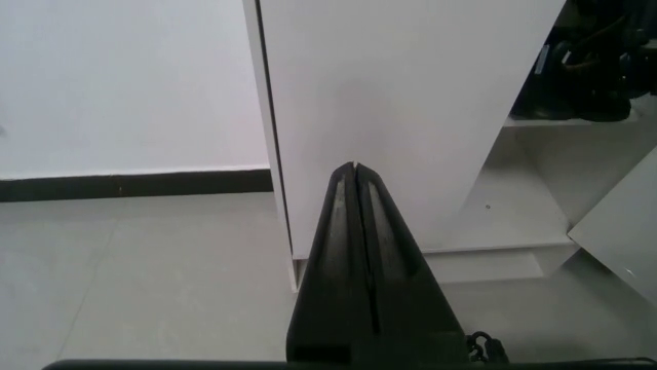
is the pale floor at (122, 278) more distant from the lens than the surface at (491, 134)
yes
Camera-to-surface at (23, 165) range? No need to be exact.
595 millimeters
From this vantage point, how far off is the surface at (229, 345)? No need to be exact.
491 millimeters
